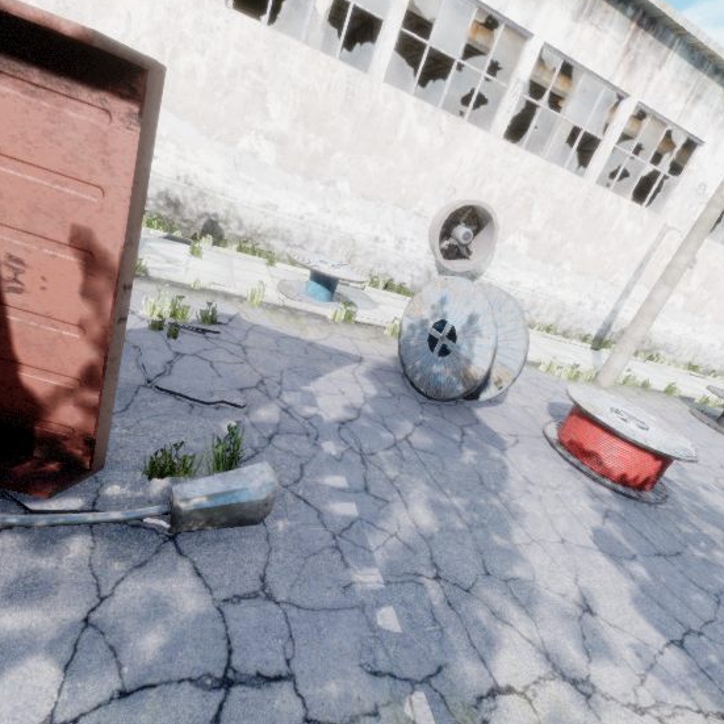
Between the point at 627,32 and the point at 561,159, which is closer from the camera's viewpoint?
the point at 627,32

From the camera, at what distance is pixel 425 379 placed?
7.31 m

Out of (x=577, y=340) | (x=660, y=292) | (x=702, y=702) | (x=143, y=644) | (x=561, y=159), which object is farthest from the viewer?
(x=561, y=159)

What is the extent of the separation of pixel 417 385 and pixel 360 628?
4.59 m

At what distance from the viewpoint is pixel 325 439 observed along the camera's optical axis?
5.18 m

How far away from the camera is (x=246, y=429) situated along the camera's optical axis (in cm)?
482

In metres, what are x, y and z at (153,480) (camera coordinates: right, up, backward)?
(-1.81, -1.02, -3.63)

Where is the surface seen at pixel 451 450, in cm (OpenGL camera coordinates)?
(125, -123, -603)

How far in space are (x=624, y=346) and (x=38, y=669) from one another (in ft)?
43.7

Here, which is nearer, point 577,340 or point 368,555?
point 368,555

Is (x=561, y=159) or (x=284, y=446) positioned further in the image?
(x=561, y=159)

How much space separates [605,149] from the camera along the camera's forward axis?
13706 mm

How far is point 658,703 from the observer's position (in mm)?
3587

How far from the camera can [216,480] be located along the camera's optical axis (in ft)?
11.3

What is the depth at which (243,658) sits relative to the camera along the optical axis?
2751 millimetres

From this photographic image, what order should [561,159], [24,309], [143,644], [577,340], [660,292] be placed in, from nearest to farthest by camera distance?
1. [143,644]
2. [24,309]
3. [660,292]
4. [577,340]
5. [561,159]

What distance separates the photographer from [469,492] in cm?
528

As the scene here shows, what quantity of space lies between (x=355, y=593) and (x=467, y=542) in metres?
1.52

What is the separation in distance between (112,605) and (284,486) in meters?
1.74

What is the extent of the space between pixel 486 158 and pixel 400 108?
3184 mm

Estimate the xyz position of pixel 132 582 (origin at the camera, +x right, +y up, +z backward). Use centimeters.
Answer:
(-158, -151, -290)

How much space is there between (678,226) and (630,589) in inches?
654

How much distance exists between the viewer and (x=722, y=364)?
2132 cm
